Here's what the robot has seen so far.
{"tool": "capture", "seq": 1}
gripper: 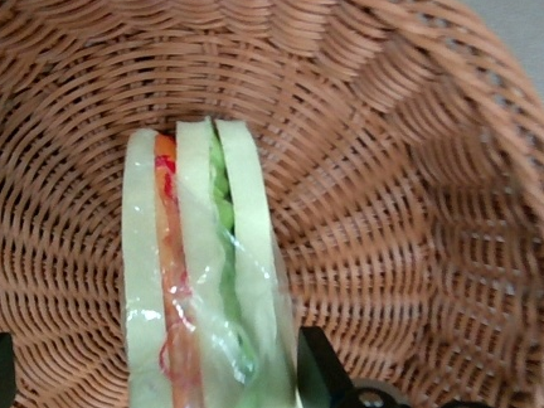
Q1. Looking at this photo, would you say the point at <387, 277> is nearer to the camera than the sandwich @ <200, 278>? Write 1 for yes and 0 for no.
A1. 0

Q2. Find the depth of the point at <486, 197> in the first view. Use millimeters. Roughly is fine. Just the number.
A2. 181

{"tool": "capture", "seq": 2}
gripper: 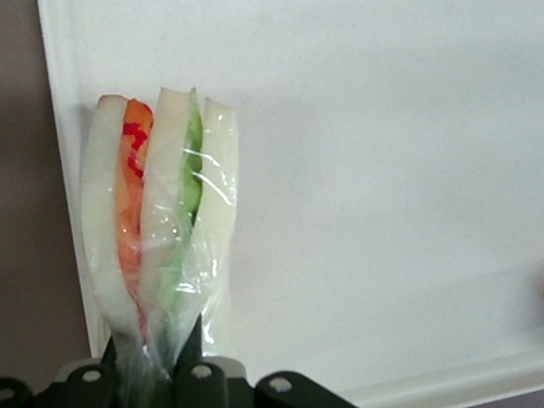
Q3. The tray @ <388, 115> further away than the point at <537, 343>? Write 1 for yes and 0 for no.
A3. 0

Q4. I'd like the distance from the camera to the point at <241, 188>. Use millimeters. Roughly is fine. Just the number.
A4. 235

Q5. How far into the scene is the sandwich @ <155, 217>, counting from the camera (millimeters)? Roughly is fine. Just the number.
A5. 136

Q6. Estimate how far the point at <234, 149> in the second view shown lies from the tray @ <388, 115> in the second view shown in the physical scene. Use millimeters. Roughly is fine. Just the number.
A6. 121

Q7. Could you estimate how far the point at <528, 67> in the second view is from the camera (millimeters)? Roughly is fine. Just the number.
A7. 264

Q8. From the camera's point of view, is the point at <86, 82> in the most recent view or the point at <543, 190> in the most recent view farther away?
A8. point at <543, 190> in the most recent view

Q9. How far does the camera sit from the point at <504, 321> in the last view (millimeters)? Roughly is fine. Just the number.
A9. 307

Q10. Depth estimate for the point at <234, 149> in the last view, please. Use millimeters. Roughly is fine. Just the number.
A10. 153

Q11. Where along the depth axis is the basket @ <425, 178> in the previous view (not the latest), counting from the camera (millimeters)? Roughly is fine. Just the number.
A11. 206

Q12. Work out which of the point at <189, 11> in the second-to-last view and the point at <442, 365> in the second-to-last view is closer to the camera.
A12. point at <189, 11> in the second-to-last view

